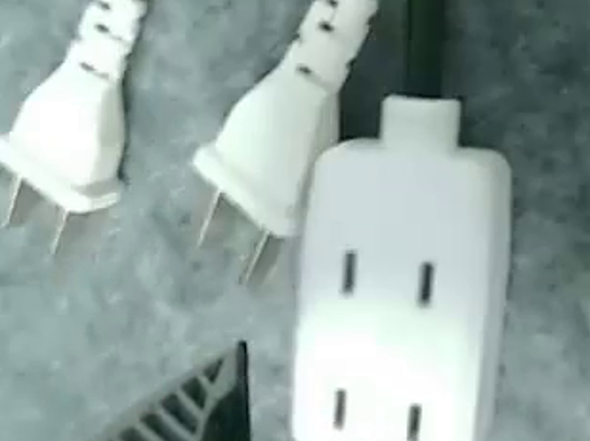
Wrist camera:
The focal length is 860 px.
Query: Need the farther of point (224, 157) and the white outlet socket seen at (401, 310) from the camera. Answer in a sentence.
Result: Point (224, 157) lies farther out.
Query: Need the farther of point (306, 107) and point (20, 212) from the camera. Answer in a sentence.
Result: Point (20, 212) lies farther out.
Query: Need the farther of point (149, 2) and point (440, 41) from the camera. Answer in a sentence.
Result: Point (149, 2) lies farther out.
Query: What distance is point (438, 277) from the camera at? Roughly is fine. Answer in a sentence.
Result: Its depth is about 128 mm.
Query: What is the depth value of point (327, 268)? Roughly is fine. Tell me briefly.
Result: 134 mm or so.
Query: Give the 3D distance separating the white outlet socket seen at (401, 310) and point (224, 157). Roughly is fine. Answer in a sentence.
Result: They're about 46 mm apart.
